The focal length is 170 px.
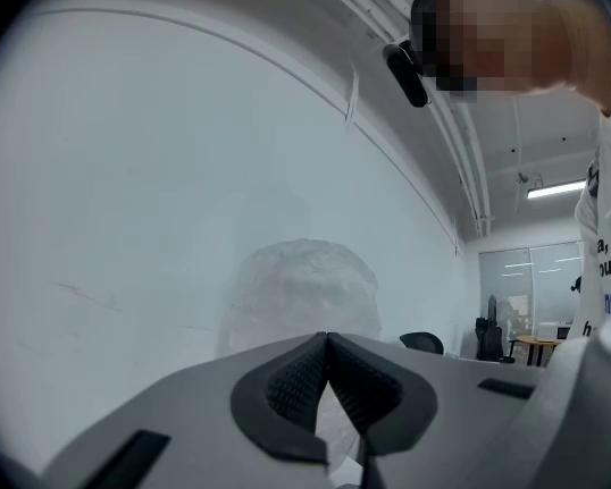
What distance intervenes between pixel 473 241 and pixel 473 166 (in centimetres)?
245.9

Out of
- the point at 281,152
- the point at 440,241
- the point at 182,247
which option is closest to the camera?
the point at 182,247

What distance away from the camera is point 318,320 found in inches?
8.13

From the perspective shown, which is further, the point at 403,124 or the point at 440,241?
the point at 440,241

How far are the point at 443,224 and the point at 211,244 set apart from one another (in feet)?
7.329

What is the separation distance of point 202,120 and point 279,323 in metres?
0.526

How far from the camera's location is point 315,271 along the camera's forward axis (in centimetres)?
22.4

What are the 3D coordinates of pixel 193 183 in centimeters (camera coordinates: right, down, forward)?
(-26.3, -14.3, 35.8)

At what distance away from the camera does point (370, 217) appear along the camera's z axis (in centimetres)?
72.7

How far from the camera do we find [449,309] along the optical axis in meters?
1.498

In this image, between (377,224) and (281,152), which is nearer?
(281,152)

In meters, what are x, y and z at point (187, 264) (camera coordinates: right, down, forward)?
(-0.254, 0.042, 0.334)

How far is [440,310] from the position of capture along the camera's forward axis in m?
1.267

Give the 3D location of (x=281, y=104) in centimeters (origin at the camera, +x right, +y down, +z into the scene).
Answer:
(-9.9, -50.5, 52.3)

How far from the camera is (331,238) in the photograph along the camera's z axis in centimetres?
57.0

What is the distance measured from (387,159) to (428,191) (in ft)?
2.786

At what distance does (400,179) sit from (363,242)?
0.673 meters

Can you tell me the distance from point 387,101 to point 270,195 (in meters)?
1.509

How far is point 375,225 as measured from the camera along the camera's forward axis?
29.11 inches

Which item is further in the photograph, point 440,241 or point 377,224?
point 440,241

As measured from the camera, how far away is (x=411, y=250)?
96.7cm

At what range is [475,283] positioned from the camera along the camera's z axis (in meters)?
2.557

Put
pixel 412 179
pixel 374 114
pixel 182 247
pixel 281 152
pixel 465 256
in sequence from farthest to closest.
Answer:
pixel 465 256
pixel 412 179
pixel 374 114
pixel 281 152
pixel 182 247
